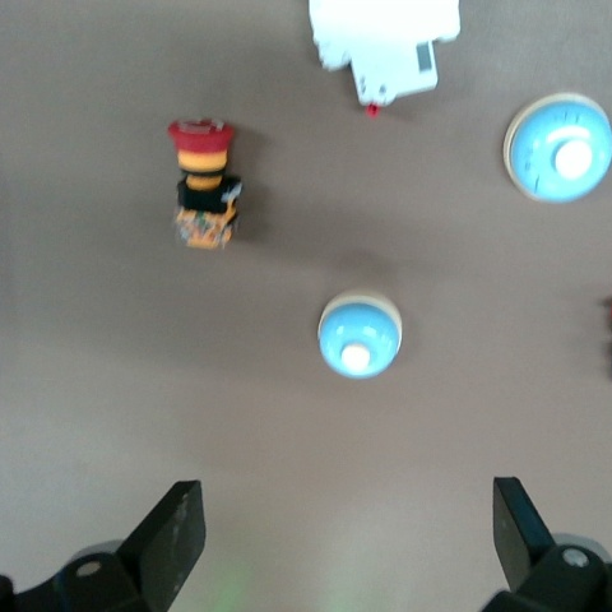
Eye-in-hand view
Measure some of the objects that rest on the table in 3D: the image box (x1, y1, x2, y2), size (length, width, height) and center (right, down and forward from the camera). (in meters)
- red mushroom push button: [168, 119, 242, 249], [0.080, 0.040, 0.029], [-0.062, -0.081, 0.337] m
- blue round push light: [319, 292, 402, 379], [0.057, 0.052, 0.037], [0.041, 0.020, 0.361] m

